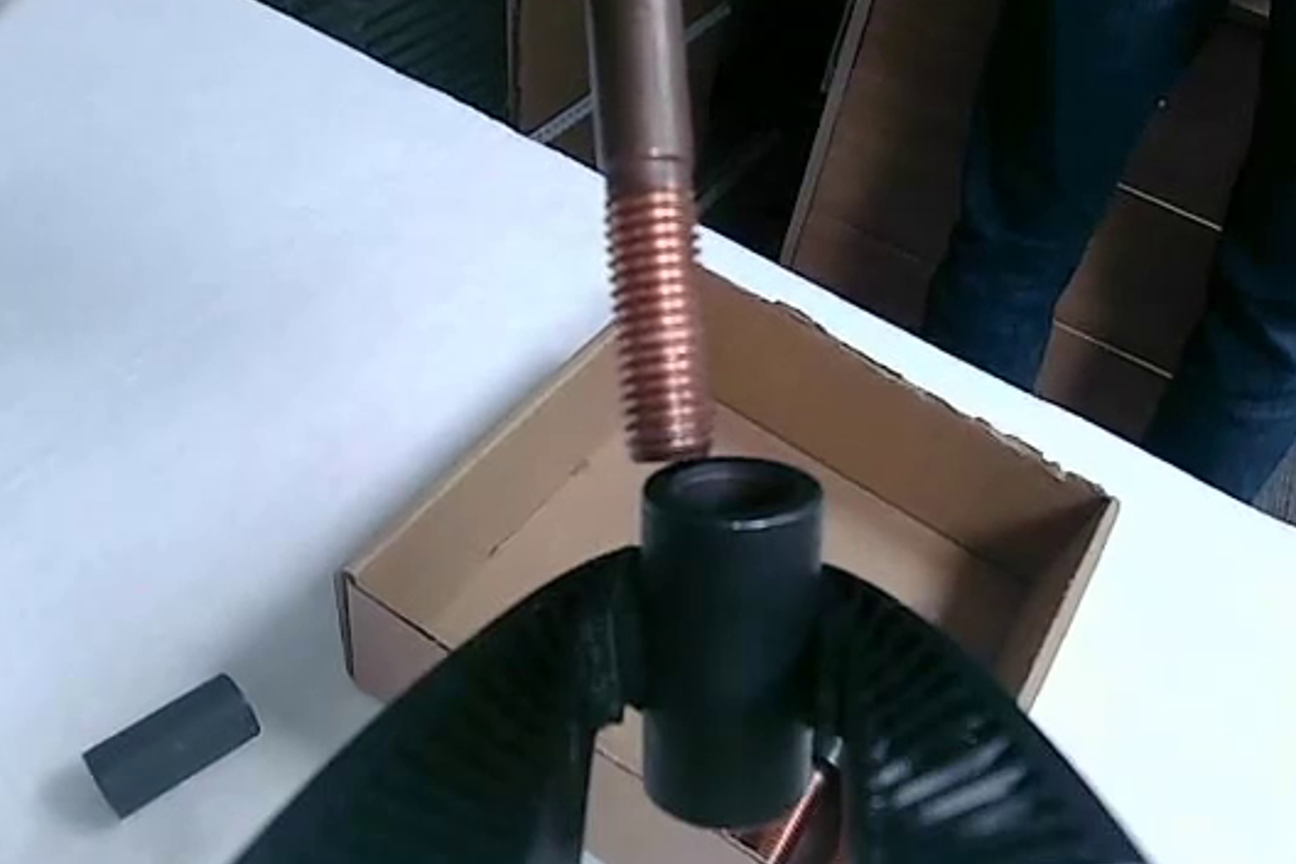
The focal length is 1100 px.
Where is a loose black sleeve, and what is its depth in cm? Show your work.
Pixel: (168, 744)
Opposite edges: (154, 713), (191, 776)
Size in pixels = √((191 - 154)² + (776 - 713)²) = 73 px
Physical size ≈ 1.7 cm
Depth = focal length · physical size / size in pixels = 1100 · 1.7 / 73 = 25.6 cm
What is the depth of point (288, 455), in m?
0.338
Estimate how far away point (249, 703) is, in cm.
27.2
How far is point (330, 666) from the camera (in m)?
0.296
